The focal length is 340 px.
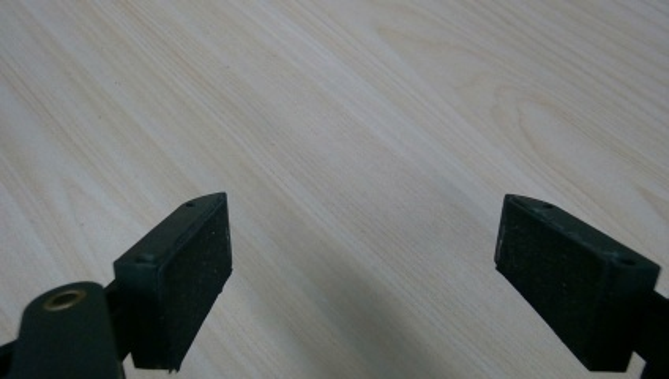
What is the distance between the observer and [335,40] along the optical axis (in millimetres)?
189

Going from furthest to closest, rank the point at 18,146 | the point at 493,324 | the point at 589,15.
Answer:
1. the point at 589,15
2. the point at 18,146
3. the point at 493,324

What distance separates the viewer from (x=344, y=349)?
139mm

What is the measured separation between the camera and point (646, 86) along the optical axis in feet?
0.59

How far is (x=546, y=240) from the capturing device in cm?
8.0

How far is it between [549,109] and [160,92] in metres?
0.20

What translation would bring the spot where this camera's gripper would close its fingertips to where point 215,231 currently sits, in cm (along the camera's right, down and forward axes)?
(-4.0, 0.2, -2.3)

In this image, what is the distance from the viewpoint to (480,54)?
187 mm

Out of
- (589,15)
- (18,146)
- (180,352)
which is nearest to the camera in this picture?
(180,352)

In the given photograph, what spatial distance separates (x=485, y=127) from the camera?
0.566 feet

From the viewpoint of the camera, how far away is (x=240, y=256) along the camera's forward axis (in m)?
0.15

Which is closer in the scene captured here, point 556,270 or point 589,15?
point 556,270

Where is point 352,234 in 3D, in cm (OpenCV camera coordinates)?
(0.9, 2.0, 15.5)

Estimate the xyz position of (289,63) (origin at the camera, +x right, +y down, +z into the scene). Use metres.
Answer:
(-0.023, -0.068, 0.184)

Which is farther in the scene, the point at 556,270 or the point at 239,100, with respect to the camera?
the point at 239,100

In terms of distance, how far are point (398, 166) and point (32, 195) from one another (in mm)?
173

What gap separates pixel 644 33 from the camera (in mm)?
192

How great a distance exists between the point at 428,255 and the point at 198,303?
0.10 m

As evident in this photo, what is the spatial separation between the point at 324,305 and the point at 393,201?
5.6cm

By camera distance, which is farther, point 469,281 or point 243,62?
point 243,62

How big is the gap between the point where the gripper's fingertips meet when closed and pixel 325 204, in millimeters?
48

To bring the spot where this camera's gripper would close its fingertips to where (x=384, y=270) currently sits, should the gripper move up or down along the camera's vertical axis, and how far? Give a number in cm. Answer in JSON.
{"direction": "down", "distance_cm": 2.7}

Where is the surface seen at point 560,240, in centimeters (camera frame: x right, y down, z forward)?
(5.1, 1.1, 7.6)

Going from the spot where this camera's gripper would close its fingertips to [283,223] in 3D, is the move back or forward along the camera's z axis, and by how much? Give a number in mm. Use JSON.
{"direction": "forward", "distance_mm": 44}

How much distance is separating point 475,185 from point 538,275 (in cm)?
8.4

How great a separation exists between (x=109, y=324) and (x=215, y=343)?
9.4 centimetres

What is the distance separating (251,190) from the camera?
161 mm
